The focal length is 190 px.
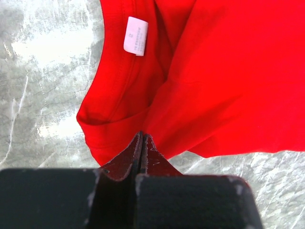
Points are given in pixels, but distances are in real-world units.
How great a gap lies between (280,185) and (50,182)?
322mm

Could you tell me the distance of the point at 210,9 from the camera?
0.481 ft

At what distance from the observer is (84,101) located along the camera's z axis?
0.531ft

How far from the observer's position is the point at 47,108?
0.161 metres

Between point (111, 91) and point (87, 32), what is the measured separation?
51 millimetres

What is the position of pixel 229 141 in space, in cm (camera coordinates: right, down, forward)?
(8.2, 2.7, 19.6)

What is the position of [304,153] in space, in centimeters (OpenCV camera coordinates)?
(21.0, 5.3, 25.5)

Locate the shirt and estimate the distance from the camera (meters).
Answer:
[228, 72], 0.166 meters

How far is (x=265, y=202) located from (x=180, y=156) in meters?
0.170

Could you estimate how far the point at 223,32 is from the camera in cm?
15.2

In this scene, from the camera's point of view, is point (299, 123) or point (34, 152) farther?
point (299, 123)

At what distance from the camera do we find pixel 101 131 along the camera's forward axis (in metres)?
0.170

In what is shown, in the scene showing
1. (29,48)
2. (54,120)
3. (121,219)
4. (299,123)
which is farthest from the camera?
(299,123)

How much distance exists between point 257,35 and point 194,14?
0.194 feet

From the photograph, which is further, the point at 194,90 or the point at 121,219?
the point at 194,90

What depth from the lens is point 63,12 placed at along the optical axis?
0.462 feet

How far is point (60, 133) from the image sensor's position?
0.560ft

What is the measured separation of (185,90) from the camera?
0.527ft
